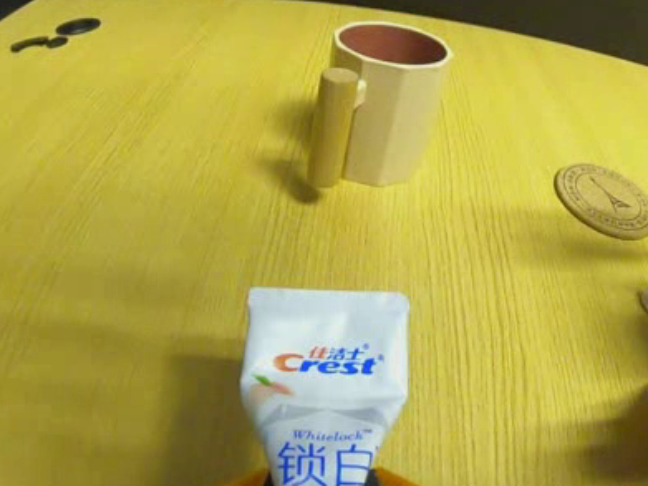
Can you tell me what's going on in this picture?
A white Crest package with Chinese lettering is at the bottom of the view, close to the camera. Beyond it is a faceted beige mug with a reddish inside and a cylindrical handle, with a round disc printed with a tower to the right. A couple of small dark objects lie at the far left.
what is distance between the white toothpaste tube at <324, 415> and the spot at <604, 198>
Somewhere around 34.3 cm.
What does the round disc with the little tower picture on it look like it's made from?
It looks like it is made of cork or a similar brown, wood-like material.
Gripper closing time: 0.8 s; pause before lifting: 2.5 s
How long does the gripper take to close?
0.8 s
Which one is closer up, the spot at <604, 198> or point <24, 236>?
Point <24, 236>, it seems.
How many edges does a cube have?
A cube has 12 edges.
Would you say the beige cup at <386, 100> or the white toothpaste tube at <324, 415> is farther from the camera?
I'd go with the beige cup.
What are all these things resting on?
They are on a yellowish table with a wood-grain surface.
